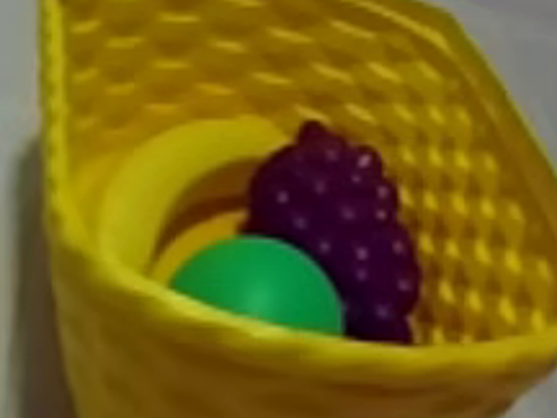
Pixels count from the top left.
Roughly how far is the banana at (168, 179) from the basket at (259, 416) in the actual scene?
15 centimetres.
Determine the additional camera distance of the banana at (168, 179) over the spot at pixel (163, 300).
16 centimetres.
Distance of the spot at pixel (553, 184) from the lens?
34 centimetres.
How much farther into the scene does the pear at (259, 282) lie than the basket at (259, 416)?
7 centimetres.
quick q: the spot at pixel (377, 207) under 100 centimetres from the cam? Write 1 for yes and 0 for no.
1
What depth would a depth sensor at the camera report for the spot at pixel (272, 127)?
43 centimetres.
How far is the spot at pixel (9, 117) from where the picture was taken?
45 centimetres.
